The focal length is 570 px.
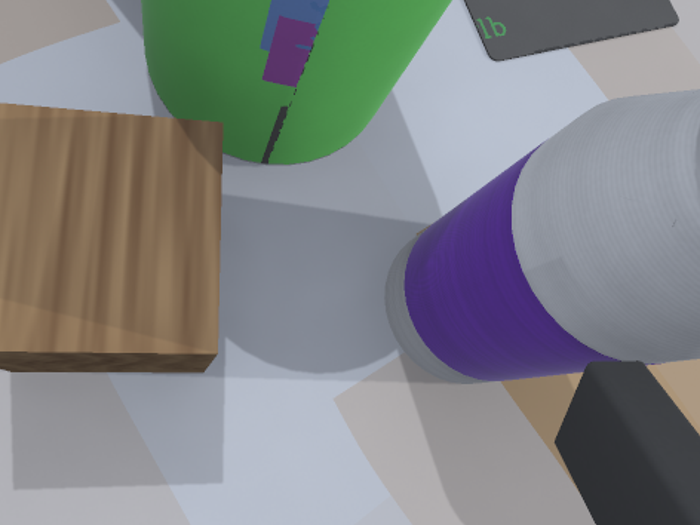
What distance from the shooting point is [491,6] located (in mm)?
208

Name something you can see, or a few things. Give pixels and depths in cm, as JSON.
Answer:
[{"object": "bottle", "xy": [628, 235], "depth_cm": 9.0}, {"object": "cube", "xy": [85, 242], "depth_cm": 10.2}]

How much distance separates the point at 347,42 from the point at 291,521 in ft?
0.375

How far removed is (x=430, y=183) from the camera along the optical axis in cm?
18.3

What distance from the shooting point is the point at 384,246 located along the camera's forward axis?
0.173 metres

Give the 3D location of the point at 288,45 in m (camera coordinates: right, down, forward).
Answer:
(-0.012, -0.043, 0.112)

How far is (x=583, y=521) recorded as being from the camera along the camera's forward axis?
0.169 m

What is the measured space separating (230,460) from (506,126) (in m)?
0.137

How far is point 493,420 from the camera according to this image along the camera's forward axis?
16.9cm

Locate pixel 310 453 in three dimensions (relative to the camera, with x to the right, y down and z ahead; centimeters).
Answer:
(-1.1, 5.0, 15.1)

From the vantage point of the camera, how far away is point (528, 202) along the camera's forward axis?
0.342 feet

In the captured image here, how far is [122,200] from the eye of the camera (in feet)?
0.347

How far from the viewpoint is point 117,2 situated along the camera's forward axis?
167 millimetres

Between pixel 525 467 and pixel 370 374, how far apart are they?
2.03 inches
